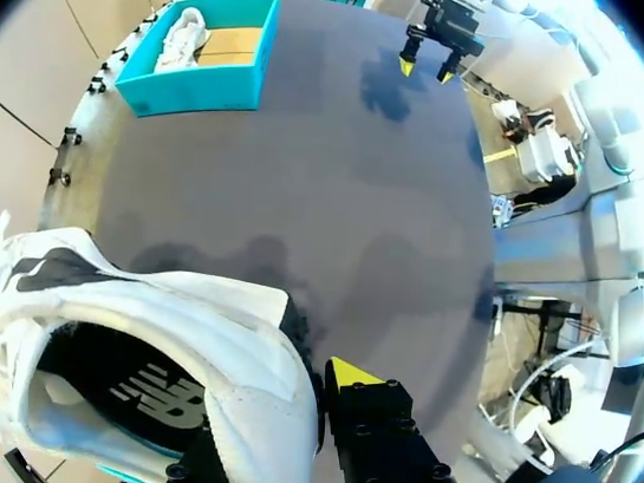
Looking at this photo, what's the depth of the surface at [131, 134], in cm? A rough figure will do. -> 42 cm
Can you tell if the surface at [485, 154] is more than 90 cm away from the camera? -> yes
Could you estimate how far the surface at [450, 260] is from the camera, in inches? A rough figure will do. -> 21 in
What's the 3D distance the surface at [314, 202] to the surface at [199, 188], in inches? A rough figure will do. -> 9 in
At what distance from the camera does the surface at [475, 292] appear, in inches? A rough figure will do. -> 21 in
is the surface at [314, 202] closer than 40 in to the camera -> yes
